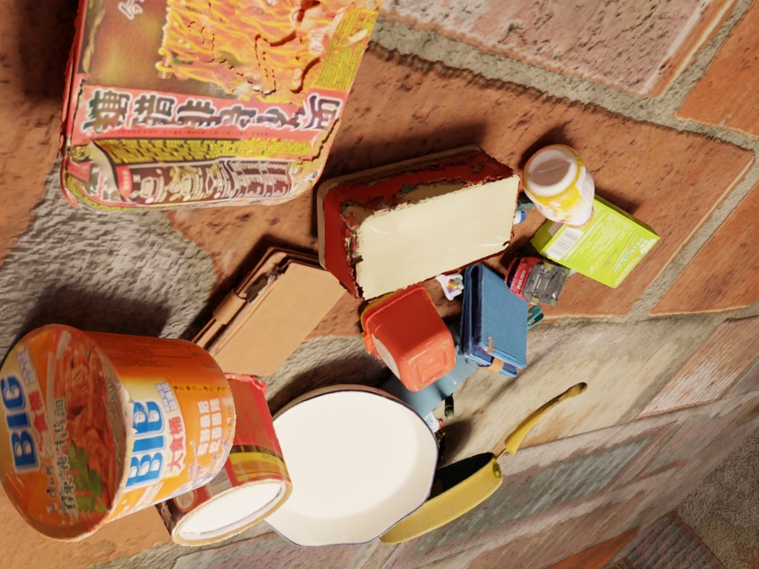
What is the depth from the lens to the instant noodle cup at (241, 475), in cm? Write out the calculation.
Edge pixels: (264, 382), (179, 544)
True span across the view ≈ 16.5 cm
Span in pixels = √((264 − 179)² + (544 − 382)²) = 183 px
Focal length ≈ 810 px
Distance = focal length × true span ÷ span in pixels = 810 × 16.5 ÷ 183 = 73.0 cm
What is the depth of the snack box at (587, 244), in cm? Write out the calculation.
Edge pixels: (546, 221), (630, 272)
True span across the view ≈ 11.4 cm
Span in pixels = √((630 − 546)² + (272 − 221)²) = 98 px
Distance = focal length × true span ÷ span in pixels = 810 × 11.4 ÷ 98 = 94.2 cm
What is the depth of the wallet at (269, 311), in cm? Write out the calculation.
Edge pixels: (317, 260), (221, 367)
True span across the view ≈ 12.5 cm
Span in pixels = √((317 − 221)² + (367 − 260)²) = 144 px
Distance = focal length × true span ÷ span in pixels = 810 × 12.5 ÷ 144 = 70.3 cm
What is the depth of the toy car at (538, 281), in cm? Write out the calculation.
Edge pixels: (507, 269), (561, 290)
True span across the view ≈ 6.6 cm
Span in pixels = √((561 − 507)² + (290 − 269)²) = 58 px
Distance = focal length × true span ÷ span in pixels = 810 × 6.6 ÷ 58 = 92.2 cm
